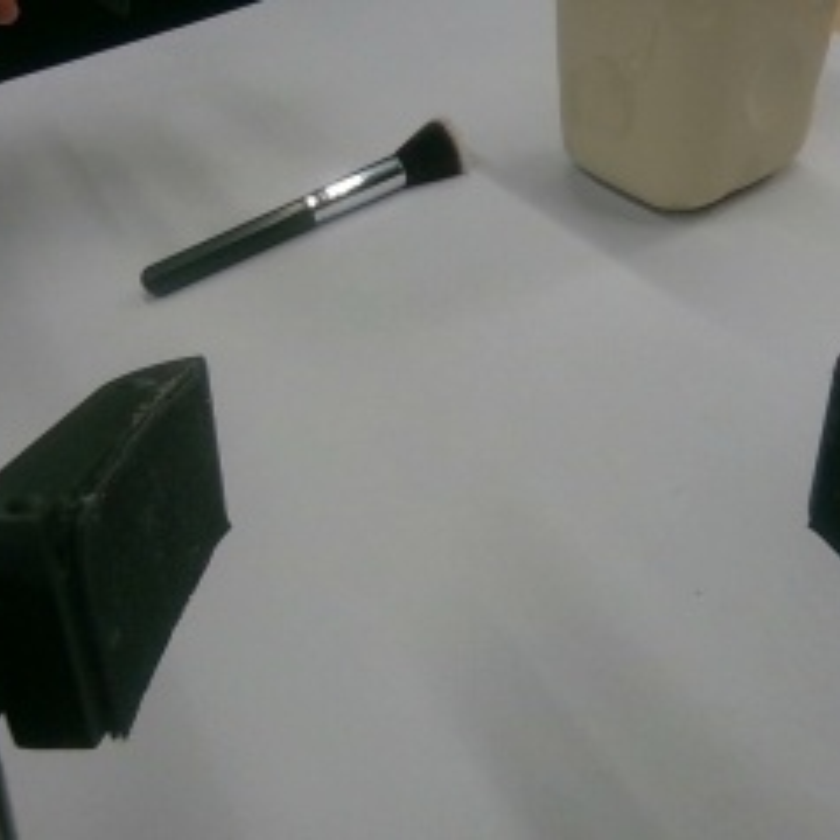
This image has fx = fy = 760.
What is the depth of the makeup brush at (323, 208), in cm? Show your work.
True size ≈ 14.2 cm
Edges: (155, 293), (452, 144)
Size in the image = √((452 − 155)² + (293 − 144)²) = 332 px
Distance from the camera = focal length × true size ÷ size in the image = 760 × 14.2 ÷ 332 = 32.5 cm
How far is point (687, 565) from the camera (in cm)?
19.4
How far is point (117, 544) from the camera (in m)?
0.074
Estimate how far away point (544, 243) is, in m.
0.300
